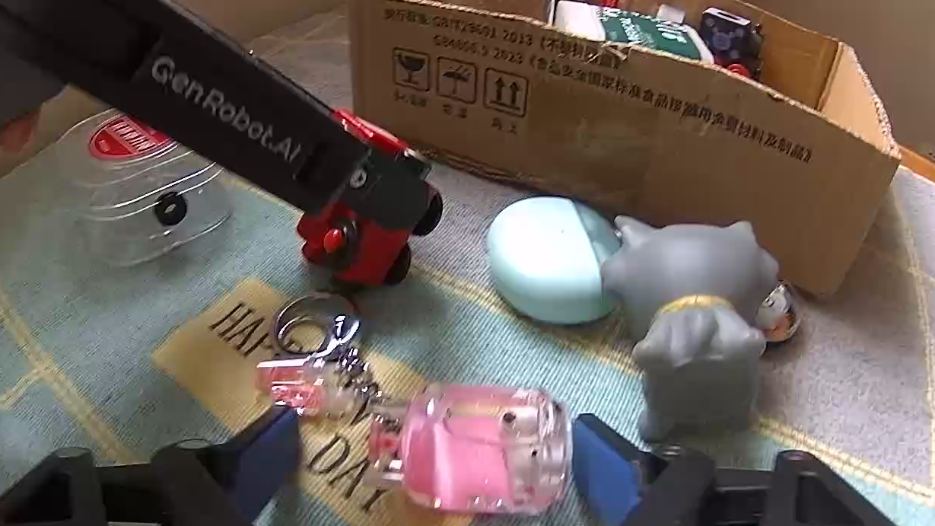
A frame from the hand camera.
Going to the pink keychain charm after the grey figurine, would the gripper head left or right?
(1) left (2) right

(1) left

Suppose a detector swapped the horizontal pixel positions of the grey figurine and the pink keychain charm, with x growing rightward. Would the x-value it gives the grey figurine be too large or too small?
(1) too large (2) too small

(2) too small

